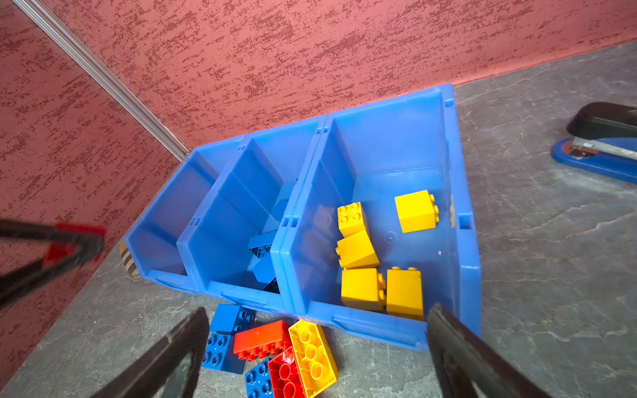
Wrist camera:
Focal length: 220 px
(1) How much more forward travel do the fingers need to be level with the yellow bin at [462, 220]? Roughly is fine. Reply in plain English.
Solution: Along the gripper's pointing direction, the yellow bin at [462, 220] lies ahead of the fingertips by 7cm.
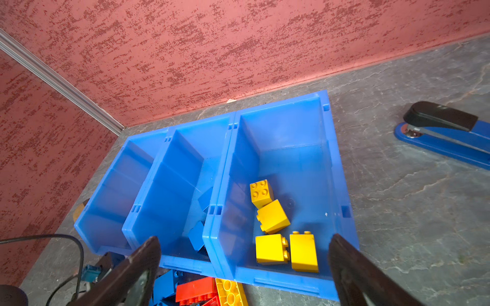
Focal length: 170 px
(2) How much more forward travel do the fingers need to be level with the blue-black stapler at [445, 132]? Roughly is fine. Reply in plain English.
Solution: Along the gripper's pointing direction, the blue-black stapler at [445, 132] lies ahead of the fingertips by 16cm.
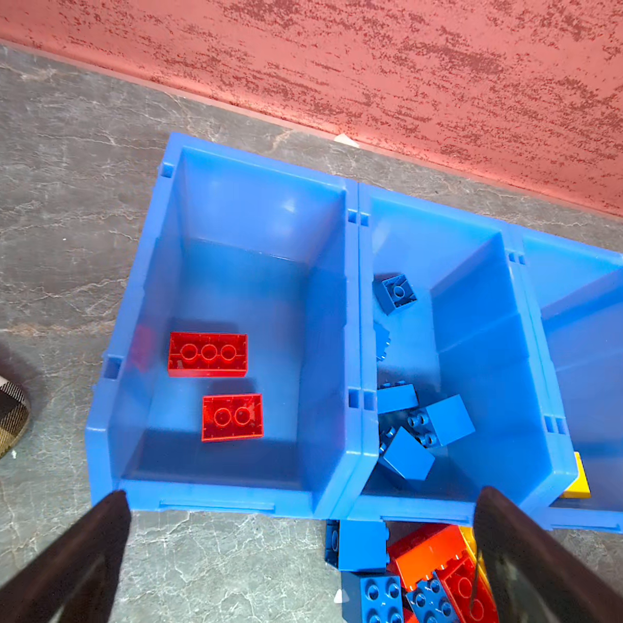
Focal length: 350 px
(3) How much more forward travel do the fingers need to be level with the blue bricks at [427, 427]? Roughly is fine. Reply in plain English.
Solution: Along the gripper's pointing direction, the blue bricks at [427, 427] lies ahead of the fingertips by 17cm.
